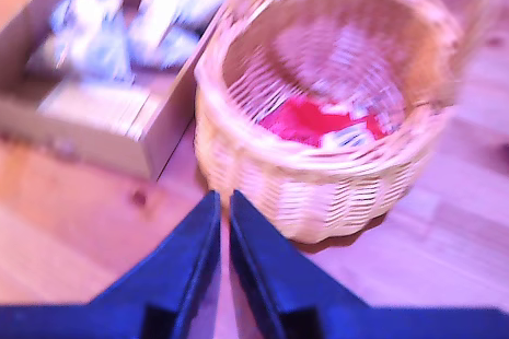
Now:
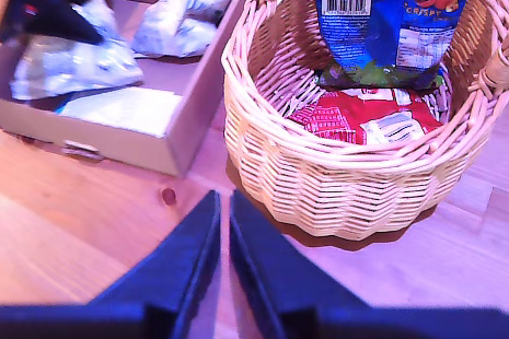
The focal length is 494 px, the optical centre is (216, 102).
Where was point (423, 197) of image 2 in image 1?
[373, 200]
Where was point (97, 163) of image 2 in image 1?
[71, 164]
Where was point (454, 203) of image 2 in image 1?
[404, 213]
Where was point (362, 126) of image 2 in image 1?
[323, 136]
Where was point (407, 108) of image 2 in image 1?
[360, 122]
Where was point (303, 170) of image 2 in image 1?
[266, 172]
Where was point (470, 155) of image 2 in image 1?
[416, 165]
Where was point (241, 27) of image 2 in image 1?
[215, 40]
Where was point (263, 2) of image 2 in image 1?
[238, 17]
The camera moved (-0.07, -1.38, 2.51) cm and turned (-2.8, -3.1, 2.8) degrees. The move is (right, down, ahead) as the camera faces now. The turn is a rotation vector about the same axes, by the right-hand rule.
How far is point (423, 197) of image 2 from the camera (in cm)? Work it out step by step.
Match in image 1: (373, 200)
Lens distortion: small
With the camera's turn undone = (373, 200) rotated by (2.8, 3.1, -2.8) degrees = (406, 168)
Parallax in y = 168 - 197 = -29 px
Pixels from centre = 168 - 102 = 66 px
Depth = (focal length * move down - pixels from centre * move ahead) / parallax = (494 * (-1.38) - 66 * 2.51) / (-29) = (-681.72 - 165.66) / (-29) = -847.38 / (-29) = 29.2 cm
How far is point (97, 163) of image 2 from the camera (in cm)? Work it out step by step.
Match in image 1: (71, 164)
Lens distortion: small
With the camera's turn undone = (71, 164) rotated by (2.8, 3.1, -2.8) degrees = (103, 145)
Parallax in y = 145 - 163 = -18 px
Pixels from centre = 145 - 102 = 43 px
Depth = (focal length * move down - pixels from centre * move ahead) / parallax = (494 * (-1.38) - 43 * 2.51) / (-18) = (-681.72 - 107.93) / (-18) = -789.65 / (-18) = 43.9 cm
